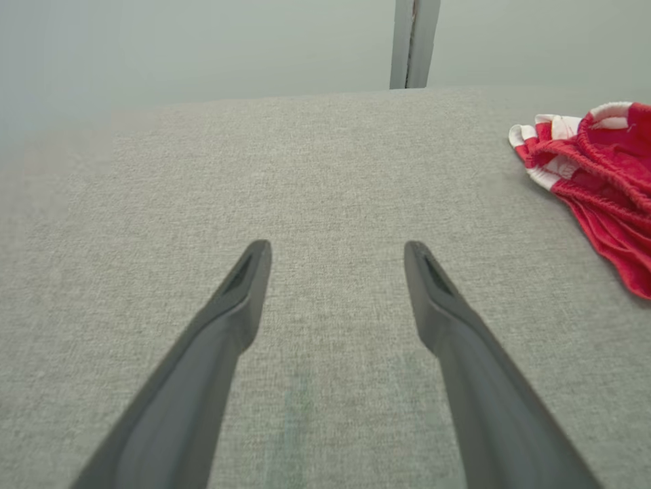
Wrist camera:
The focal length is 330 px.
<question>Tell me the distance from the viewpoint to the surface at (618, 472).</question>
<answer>about 11.6 centimetres</answer>
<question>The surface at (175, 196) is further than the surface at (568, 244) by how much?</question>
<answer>about 4.9 centimetres</answer>
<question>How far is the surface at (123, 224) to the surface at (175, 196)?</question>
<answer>about 3.8 centimetres</answer>
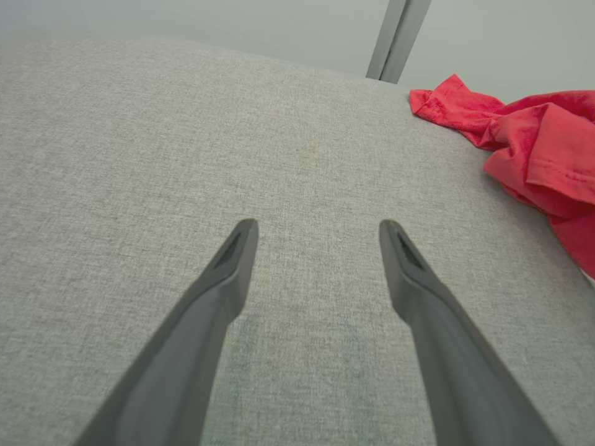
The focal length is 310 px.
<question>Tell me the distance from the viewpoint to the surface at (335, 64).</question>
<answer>about 62.8 centimetres</answer>
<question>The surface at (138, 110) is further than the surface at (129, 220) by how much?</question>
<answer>about 6.4 centimetres</answer>
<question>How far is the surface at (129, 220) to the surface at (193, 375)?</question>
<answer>about 12.3 centimetres</answer>
